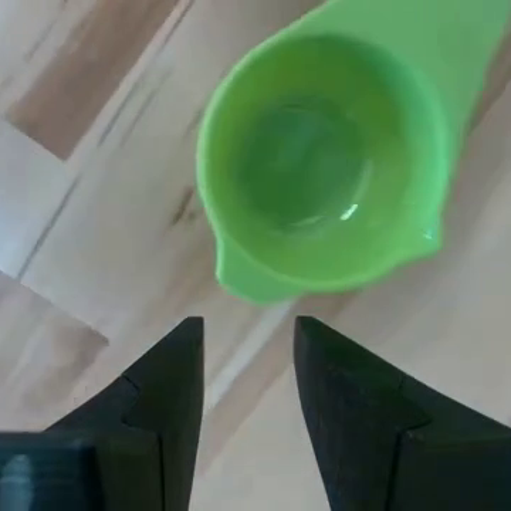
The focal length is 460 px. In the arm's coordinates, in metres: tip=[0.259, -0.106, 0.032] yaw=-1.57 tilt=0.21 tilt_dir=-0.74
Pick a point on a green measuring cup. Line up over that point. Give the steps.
Green measuring cup: at (341, 107)
Spot straight below the gripper: (224, 290)
Offset right in the image ≈ 0.033 m
Offset up in the image ≈ 0.057 m
Image right, in the arm's axes = (cos(yaw), sin(yaw)) = (cos(-1.57), sin(-1.57)) = (0.001, -1.000)
Image up, in the arm's axes = (-sin(yaw), cos(yaw)) = (1.000, 0.001)
Move = offset right × image right + offset up × image up = 0.033 × (0.001, -1.000) + 0.057 × (1.000, 0.001) = (0.057, -0.033) m
Target = tip + move = (0.259, -0.106) + (0.057, -0.033) = (0.316, -0.139) m
Length of the move = √(0.057² + (-0.033)²) = 0.066 m
Lined up before the move (within 0.02 m)? 0.066 ≥ 0.02, so no
